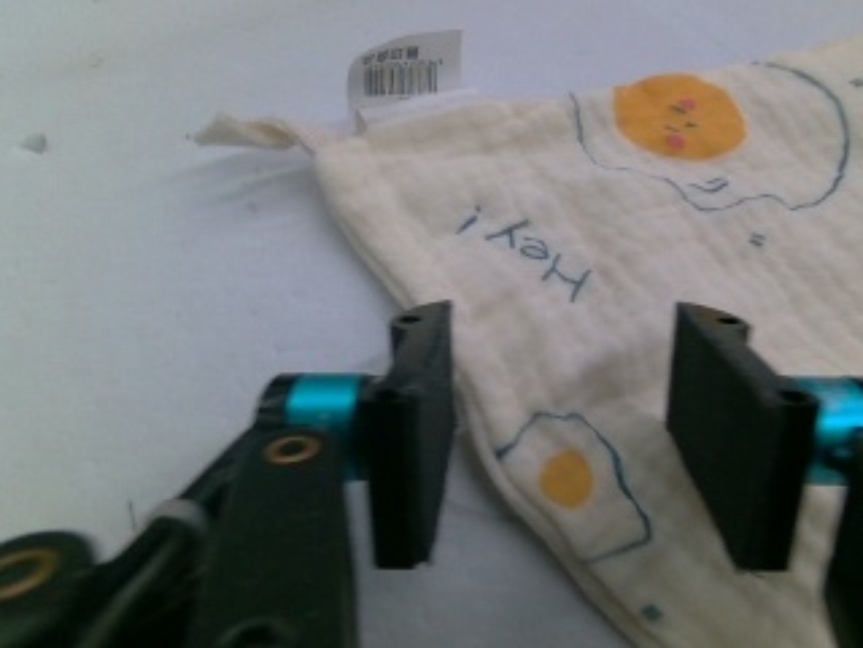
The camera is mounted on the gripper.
Estimate the distance that separates the small white label @ (408, 68) and the cloth @ (826, 190). Round it. Say it as you would aloud.
Eleven centimetres
